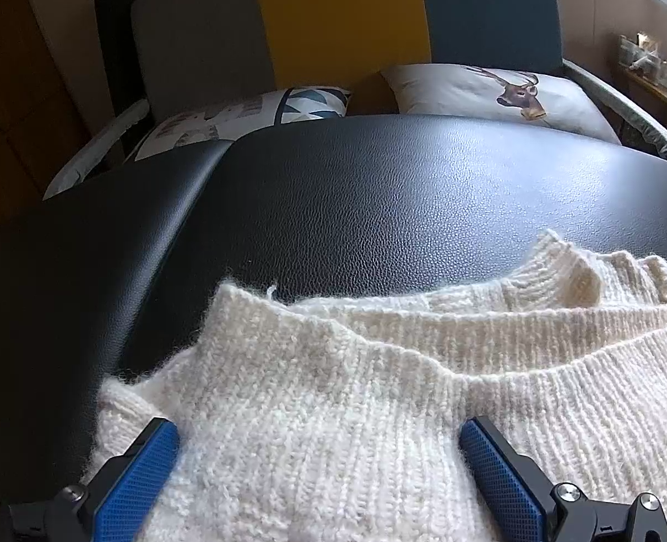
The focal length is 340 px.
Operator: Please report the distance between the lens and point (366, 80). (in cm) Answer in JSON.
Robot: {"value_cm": 75}
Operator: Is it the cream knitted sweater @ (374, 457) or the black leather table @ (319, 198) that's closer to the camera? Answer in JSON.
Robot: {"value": "cream knitted sweater"}
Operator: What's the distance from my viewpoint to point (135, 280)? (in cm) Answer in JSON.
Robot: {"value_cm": 21}
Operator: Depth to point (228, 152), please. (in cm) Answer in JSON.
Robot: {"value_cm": 32}
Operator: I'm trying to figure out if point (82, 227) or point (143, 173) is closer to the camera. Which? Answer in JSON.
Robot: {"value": "point (82, 227)"}
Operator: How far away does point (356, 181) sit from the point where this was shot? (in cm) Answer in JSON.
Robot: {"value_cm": 24}
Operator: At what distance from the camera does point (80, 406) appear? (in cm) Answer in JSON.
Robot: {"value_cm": 15}
